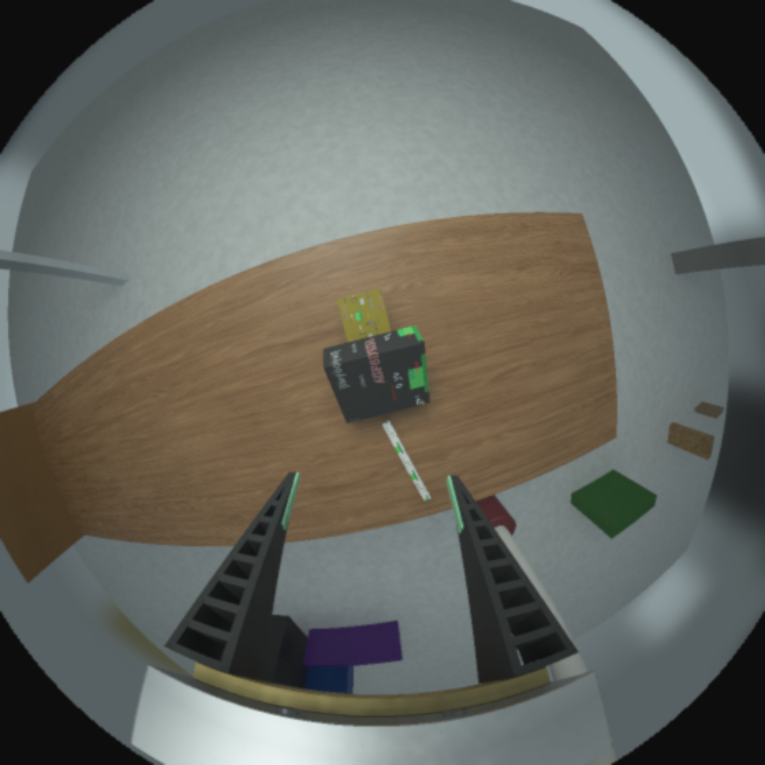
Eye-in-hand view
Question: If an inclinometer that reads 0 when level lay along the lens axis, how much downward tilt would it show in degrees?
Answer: 81 deg.

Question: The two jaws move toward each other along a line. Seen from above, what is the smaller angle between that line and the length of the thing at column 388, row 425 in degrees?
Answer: 61 deg.

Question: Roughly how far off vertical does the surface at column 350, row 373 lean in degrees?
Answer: 57 deg.

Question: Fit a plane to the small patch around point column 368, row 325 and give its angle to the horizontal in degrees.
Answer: 0 deg.

